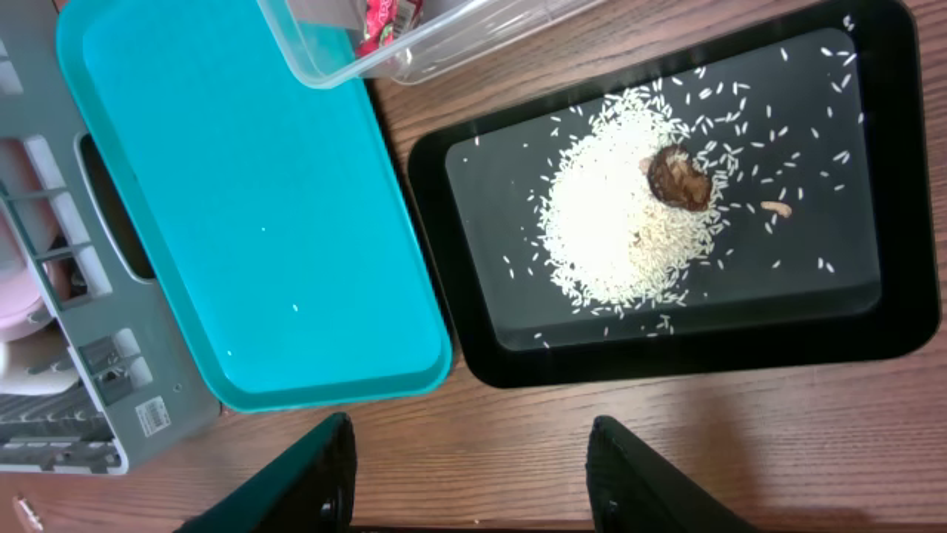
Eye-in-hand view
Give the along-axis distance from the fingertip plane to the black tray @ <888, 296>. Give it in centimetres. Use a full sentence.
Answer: Only counting the approach direction, the black tray @ <888, 296> is forward of the fingertip plane by 17.3cm.
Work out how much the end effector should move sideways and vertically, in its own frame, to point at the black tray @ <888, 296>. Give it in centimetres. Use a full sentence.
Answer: The alignment correction needed for the black tray @ <888, 296> in the gripper's own frame is 24.2cm right and 6.0cm down.
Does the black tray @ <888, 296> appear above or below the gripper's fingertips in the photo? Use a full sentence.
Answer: In the photo, the black tray @ <888, 296> is above the gripper's fingertips.
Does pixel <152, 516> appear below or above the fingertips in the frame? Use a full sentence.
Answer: In the frame, pixel <152, 516> is below the fingertips.
